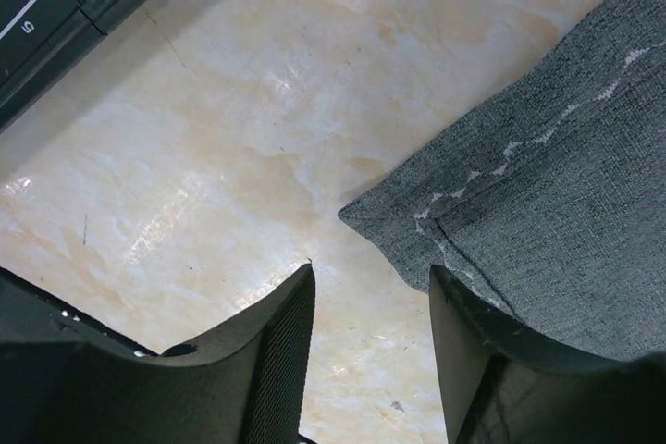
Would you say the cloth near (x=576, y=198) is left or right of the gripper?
right
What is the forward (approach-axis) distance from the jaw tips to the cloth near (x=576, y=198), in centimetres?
2.2
